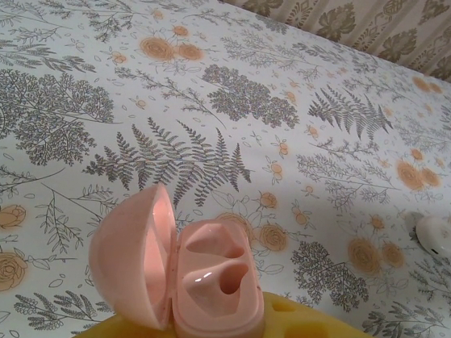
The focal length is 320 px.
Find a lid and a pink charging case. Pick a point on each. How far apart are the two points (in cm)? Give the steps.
Lid: at (134, 241), depth ≈ 6.4 cm
Pink charging case: at (200, 277), depth ≈ 7.5 cm
Gap across the image ≈ 1.7 cm
Depth gap = 7.5 − 6.4 = 1.1 cm
Total distance = √(gap across the image² + depth gap²) = √(1.7² + 1.1²) = 2.0 cm
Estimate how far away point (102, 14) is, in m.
0.37
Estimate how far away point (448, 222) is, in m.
0.40
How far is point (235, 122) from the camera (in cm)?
35.5
